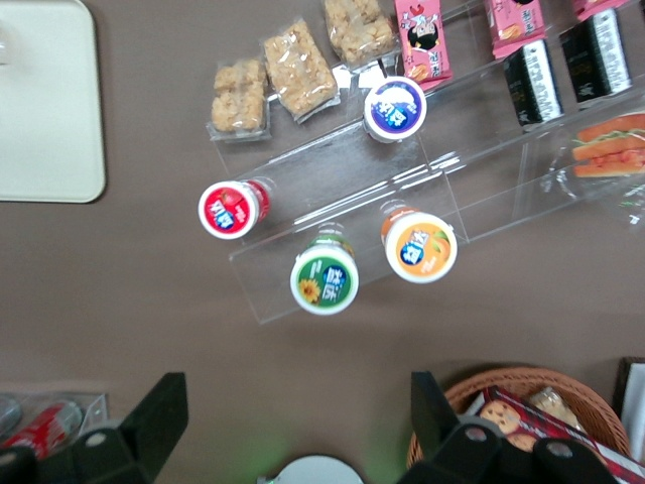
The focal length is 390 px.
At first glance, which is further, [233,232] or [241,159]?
[241,159]

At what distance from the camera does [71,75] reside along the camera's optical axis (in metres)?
0.52

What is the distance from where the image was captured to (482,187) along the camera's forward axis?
51.6cm

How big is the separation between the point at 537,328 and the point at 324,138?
1.311 feet

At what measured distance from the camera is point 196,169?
1.755ft

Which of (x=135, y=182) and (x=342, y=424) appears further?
(x=342, y=424)

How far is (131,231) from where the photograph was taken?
1.818 feet

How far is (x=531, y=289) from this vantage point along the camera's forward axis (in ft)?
1.76

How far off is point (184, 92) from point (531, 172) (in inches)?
18.69

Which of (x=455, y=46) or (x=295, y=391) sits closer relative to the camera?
(x=455, y=46)

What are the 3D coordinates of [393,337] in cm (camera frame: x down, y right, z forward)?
(13.6, 9.6, 55.9)

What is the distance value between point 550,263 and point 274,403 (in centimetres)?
44.6

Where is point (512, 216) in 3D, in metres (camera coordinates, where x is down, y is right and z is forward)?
(-0.036, 0.250, 0.521)

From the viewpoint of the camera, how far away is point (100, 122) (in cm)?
52.9

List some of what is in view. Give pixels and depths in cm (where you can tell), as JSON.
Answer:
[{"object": "clear stepped rack", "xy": [343, 192]}, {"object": "green gum", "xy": [325, 279], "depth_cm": 31.0}]

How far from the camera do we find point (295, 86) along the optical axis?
0.47 meters

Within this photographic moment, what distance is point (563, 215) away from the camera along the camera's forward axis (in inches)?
20.42

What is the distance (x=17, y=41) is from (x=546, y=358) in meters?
0.85
